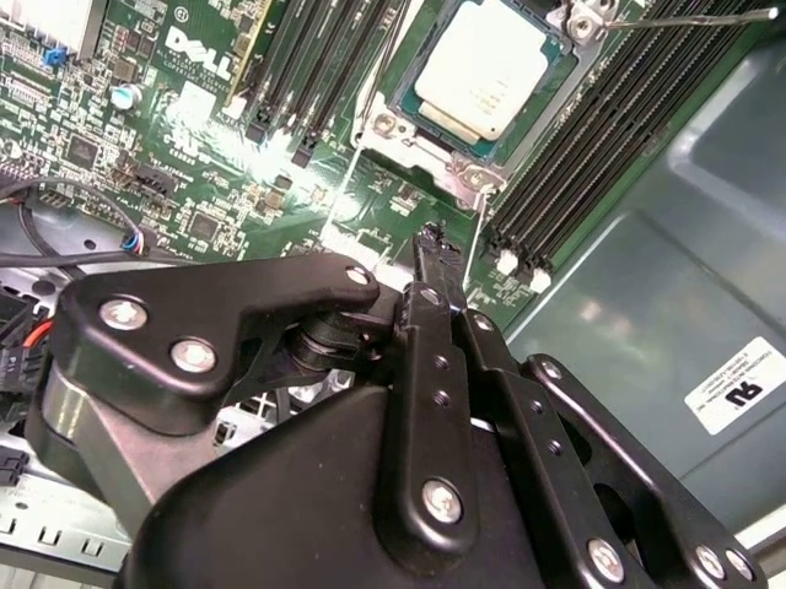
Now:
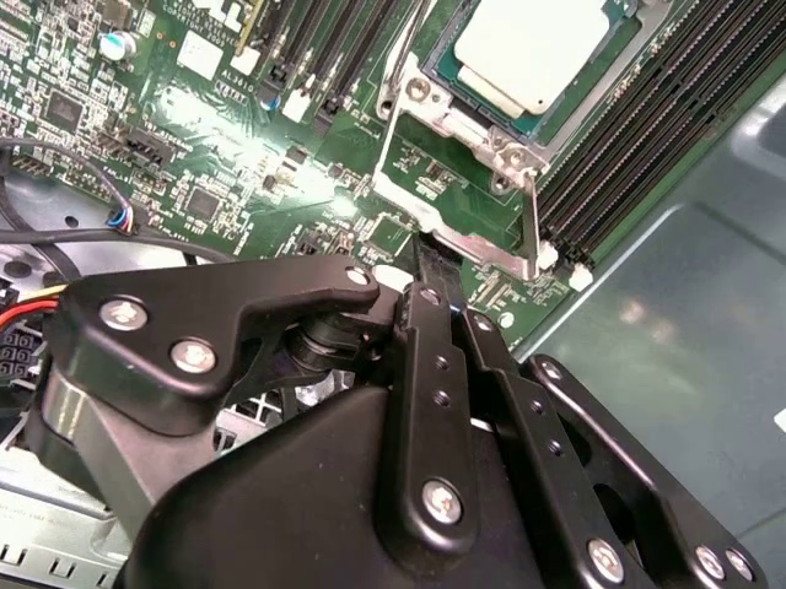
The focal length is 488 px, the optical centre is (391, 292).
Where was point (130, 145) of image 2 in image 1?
[139, 179]
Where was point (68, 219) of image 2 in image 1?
[86, 242]
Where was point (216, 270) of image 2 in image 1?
on the gripper
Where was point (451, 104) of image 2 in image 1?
[416, 134]
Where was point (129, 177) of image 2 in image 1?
[139, 205]
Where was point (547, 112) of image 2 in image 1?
[500, 137]
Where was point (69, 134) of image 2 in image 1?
[87, 171]
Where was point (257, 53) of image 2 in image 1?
[244, 100]
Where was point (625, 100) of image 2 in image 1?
[570, 124]
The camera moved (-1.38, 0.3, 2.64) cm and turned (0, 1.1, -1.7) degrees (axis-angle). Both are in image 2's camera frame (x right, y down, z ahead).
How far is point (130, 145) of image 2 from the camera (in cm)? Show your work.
Same point in image 1: (139, 179)
Lens distortion: small
With the camera's turn undone = (139, 179) rotated by (0, -1.1, 1.7) degrees = (131, 170)
Disparity in y = 170 - 145 = 25 px
Pixels from centre = 170 - 292 = -122 px
Depth = (focal length * move down - pixels from centre * move ahead) / disparity = (488 * 0.3 - (-122) * 2.64) / 25 = (146.4 - (-322.08)) / 25 = 468.48 / 25 = 18.7 cm
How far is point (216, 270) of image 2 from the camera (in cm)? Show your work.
Same point in image 1: it moves with the camera, so can't triangulate
Depth by eye ≈ 9.1 cm
